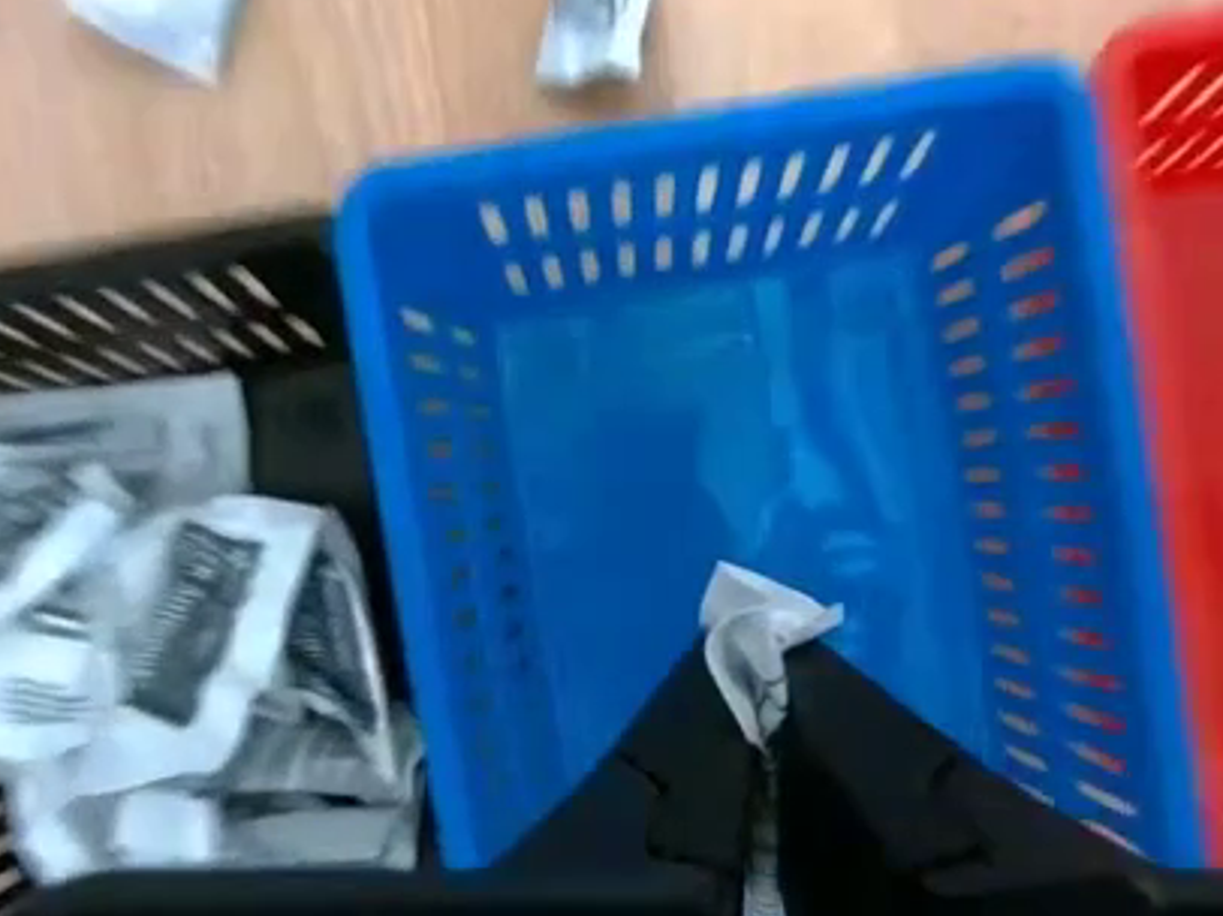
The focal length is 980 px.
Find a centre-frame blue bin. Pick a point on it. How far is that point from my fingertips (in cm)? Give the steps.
Where the fingertips would meet: at (743, 666), depth ≈ 10.9 cm
Centre-frame blue bin: at (742, 338), depth ≈ 19.5 cm
Ahead = object depth − fingertip depth = 19.5 − 10.9 = 8.6 cm
Right of the fingertips ≈ 0.8 cm
Down from the fingertips ≈ -5.1 cm
Distance = √(ahead² + right² + down²) = √(8.6² + 0.8² + (-5.1)²) = 10.0 cm
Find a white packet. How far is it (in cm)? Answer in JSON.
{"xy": [622, 7], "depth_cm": 18.6}
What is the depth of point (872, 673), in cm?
19.8
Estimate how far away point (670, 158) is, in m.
0.145
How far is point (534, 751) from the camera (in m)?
0.179
